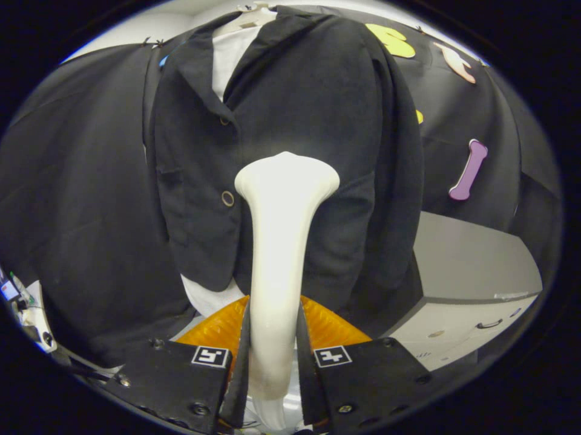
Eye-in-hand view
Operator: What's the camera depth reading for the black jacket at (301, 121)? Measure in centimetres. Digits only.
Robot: 19.3
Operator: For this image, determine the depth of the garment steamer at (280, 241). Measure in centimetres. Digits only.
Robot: 13.3
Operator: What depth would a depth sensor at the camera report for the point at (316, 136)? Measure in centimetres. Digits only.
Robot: 19.7
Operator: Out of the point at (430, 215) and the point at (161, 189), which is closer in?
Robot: point at (161, 189)
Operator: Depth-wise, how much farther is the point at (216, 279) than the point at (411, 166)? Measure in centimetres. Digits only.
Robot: 8.9
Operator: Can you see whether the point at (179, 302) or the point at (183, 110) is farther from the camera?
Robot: point at (179, 302)
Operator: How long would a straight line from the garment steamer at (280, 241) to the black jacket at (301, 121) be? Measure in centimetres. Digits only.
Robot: 15.6
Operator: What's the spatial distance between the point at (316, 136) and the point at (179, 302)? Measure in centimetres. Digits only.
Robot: 139.8
